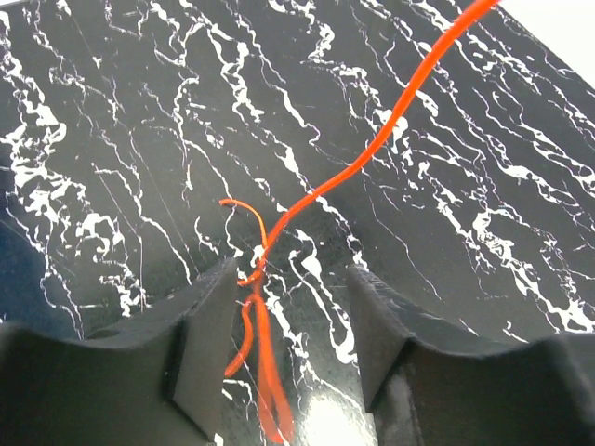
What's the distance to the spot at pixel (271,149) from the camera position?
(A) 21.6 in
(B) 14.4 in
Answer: (B)
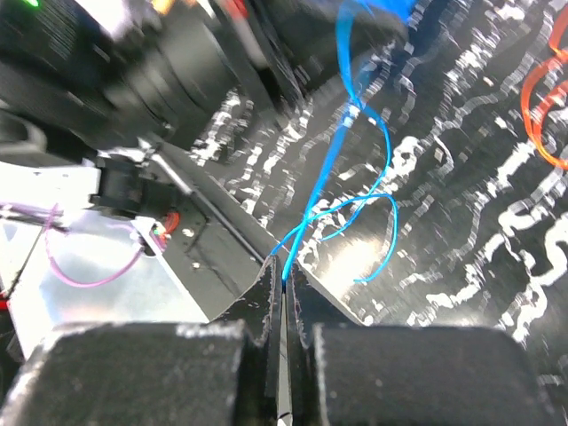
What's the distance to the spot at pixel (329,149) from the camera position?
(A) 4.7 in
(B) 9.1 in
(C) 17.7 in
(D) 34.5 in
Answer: (C)
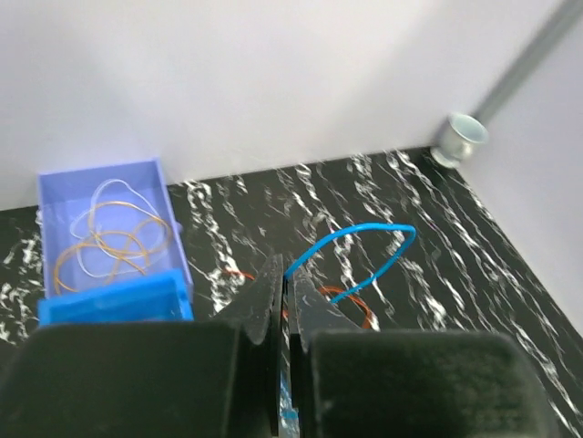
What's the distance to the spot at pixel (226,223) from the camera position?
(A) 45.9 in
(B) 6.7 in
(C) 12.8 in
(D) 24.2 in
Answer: (D)
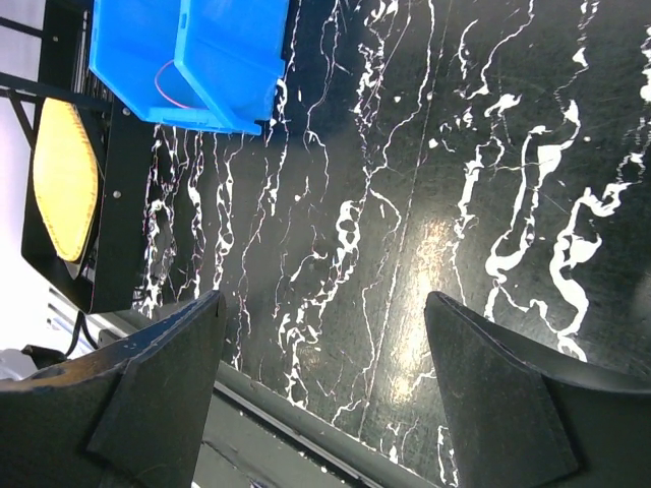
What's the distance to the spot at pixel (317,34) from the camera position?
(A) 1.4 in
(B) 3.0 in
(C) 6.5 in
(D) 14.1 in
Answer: (D)
